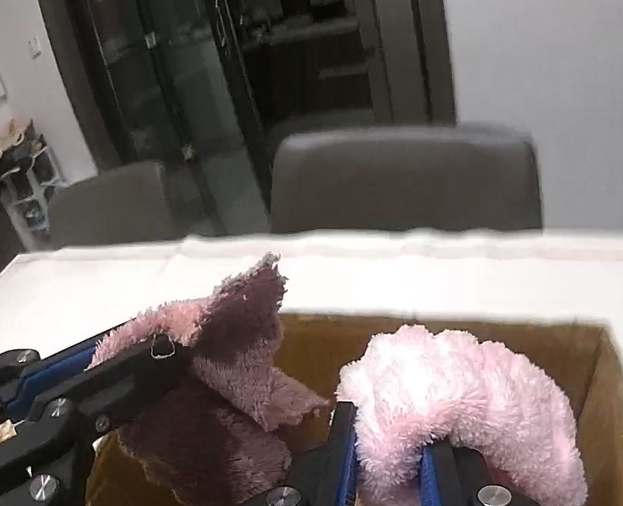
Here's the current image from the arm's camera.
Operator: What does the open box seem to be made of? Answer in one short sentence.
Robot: It seems to be made of brown cardboard.
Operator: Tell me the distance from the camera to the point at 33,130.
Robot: 179 cm
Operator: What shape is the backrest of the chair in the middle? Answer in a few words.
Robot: Roughly rectangular with rounded corners
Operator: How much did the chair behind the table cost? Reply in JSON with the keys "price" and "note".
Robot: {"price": null, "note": "The photo can't show what the chair cost."}
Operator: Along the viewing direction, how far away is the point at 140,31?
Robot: 147 cm
